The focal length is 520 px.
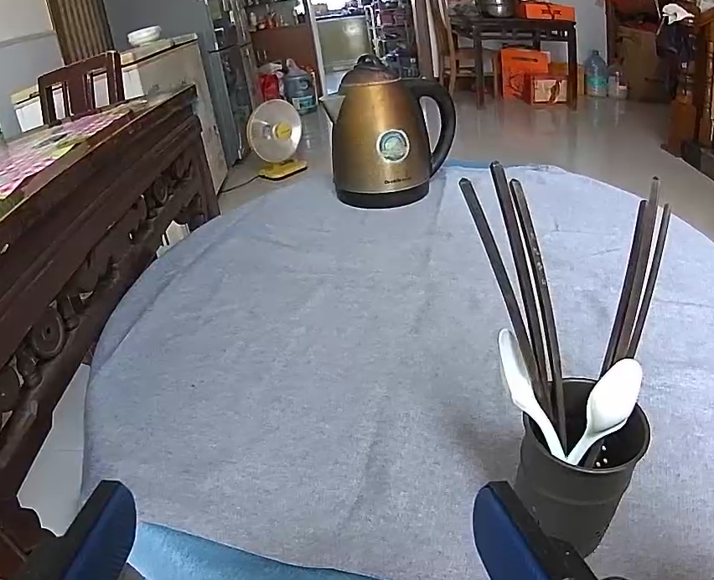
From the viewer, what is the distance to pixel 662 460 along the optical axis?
346 millimetres

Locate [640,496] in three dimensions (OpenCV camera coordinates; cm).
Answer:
(21.8, 14.5, 32.1)

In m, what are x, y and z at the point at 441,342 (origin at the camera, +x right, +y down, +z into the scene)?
(0.084, 0.051, 0.505)

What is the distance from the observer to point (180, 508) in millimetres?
352

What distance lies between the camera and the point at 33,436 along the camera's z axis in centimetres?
42.8

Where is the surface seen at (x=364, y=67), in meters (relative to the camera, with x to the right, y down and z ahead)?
(0.019, -0.345, 0.745)

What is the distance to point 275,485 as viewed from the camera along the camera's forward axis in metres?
0.369

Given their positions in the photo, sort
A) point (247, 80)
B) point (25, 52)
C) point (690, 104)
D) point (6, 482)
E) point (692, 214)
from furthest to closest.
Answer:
1. point (247, 80)
2. point (690, 104)
3. point (692, 214)
4. point (25, 52)
5. point (6, 482)

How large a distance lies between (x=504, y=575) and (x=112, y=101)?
152.9cm

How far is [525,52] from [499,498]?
4.508 meters

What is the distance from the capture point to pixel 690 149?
2691mm

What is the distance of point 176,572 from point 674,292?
604 millimetres

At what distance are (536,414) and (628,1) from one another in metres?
5.364

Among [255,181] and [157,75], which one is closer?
[157,75]

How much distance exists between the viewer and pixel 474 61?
4.024 metres

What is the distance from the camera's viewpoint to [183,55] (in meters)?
2.161

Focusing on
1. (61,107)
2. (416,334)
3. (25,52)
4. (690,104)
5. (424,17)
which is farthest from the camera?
(424,17)

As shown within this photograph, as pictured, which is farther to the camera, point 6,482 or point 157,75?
point 157,75

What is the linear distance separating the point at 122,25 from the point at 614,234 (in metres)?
2.931

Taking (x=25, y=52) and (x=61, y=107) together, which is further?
(x=25, y=52)

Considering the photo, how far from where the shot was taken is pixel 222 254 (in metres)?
0.715

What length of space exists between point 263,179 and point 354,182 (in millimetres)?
2072

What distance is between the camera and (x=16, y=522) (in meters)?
0.372
